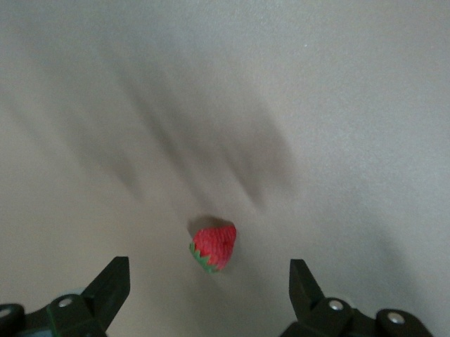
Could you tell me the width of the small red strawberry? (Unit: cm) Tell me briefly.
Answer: About 3.1 cm.
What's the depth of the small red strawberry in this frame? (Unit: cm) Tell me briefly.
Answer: Approximately 19.4 cm.
